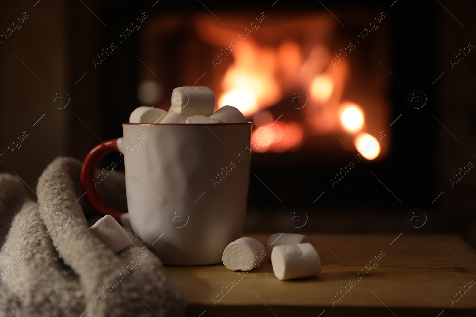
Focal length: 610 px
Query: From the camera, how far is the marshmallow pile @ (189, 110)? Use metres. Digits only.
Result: 0.420
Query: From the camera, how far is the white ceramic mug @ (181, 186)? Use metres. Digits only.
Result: 0.402
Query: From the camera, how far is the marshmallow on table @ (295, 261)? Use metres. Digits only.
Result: 0.378
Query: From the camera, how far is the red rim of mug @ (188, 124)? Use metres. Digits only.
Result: 0.398
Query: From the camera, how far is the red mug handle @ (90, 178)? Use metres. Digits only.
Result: 0.452
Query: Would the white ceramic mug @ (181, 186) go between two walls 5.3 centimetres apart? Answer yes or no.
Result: No
